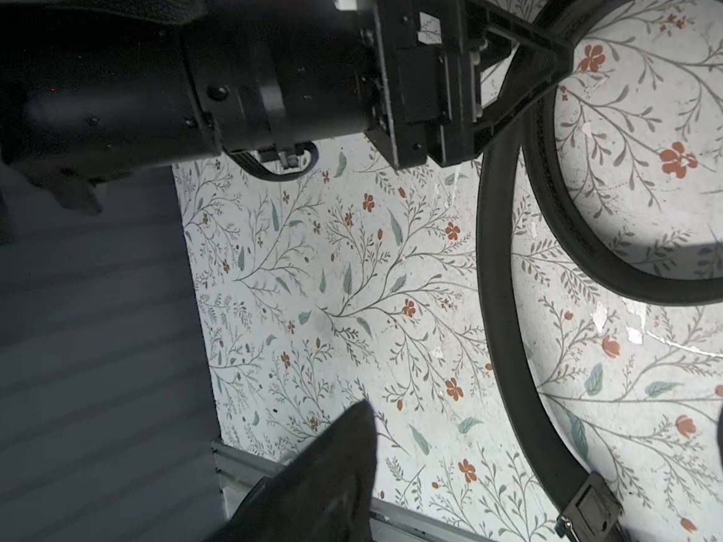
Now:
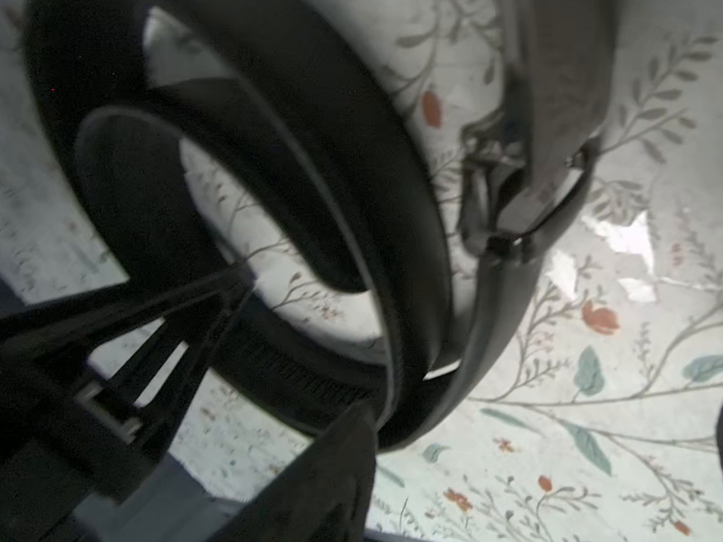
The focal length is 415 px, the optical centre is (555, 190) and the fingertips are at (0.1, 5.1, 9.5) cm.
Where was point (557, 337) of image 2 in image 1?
[584, 353]
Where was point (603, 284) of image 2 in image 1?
[618, 327]
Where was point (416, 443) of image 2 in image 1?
[458, 413]
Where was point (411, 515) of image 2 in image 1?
[419, 484]
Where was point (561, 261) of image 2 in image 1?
[600, 309]
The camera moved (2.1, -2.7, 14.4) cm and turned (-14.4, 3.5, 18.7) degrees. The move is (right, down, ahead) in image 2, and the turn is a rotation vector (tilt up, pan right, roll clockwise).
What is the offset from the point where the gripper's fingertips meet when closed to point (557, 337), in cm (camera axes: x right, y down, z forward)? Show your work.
Same point in image 1: (584, 353)
Lens distortion: small
With the camera's turn undone = (584, 353) rotated by (14.4, -3.5, -18.7) degrees = (589, 230)
Parallax in y = 230 - 337 = -107 px
Pixels from centre = 230 - 190 = 40 px
Depth = (focal length × move down - pixels from centre × move ahead) / parallax = (415 × (-2.7) - 40 × 14.4) / (-107) = (-1120.5 - 576) / (-107) = -1696.5 / (-107) = 15.9 cm
Right of the camera ≈ 0.1 cm
Down from the camera ≈ 5.3 cm
Offset = (right, down, depth) - fingertips = (0.1, 5.3, 15.9) - (0.1, 5.1, 9.5) = (0.0, 0.2, 6.4) cm
Would closing now pinch that exact spot? no
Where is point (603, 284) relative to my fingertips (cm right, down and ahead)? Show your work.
Same point in image 1: (618, 327)
Lens distortion: small, but non-square pixels can throw off triangulation
Estimated depth ≈ 13.1 cm
Right of the camera ≈ 1.5 cm
Down from the camera ≈ 2.8 cm
Offset = (right, down, depth) - fingertips = (1.5, 2.8, 13.1) - (0.1, 5.1, 9.5) = (1.4, -2.3, 3.6) cm
Would closing now pinch that exact spot? no
